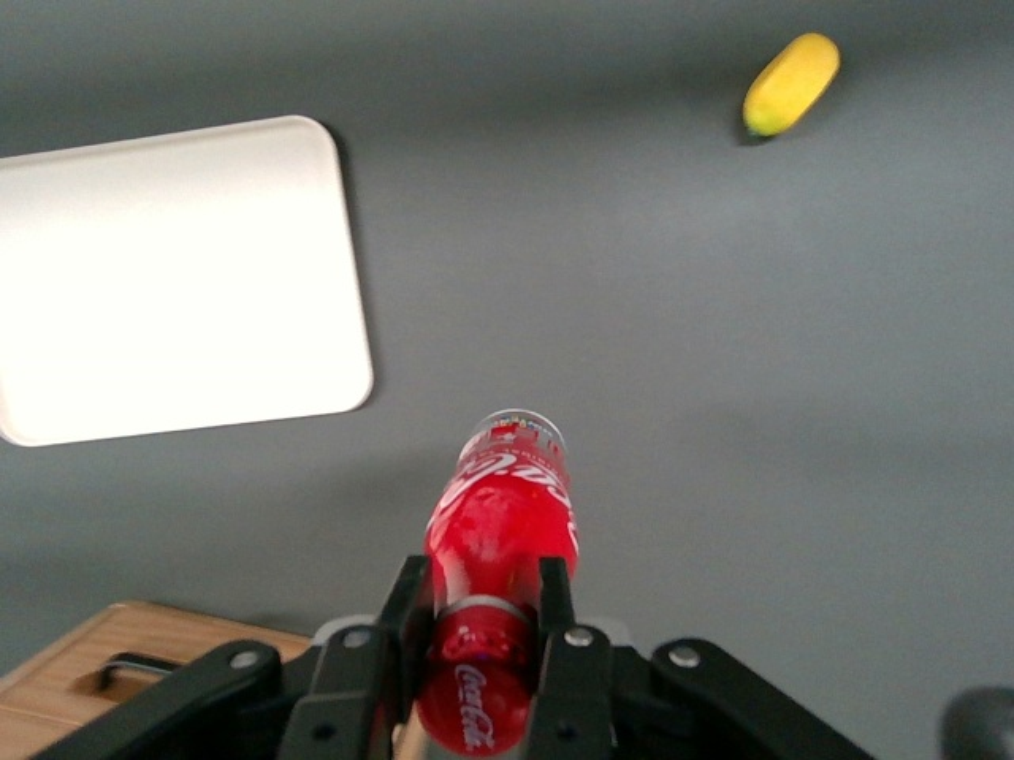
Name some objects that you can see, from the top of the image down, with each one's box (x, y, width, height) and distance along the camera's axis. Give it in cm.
1. small yellow fruit: [743, 33, 97, 103]; 46.6 cm
2. white rectangular tray: [0, 116, 372, 329]; 55.2 cm

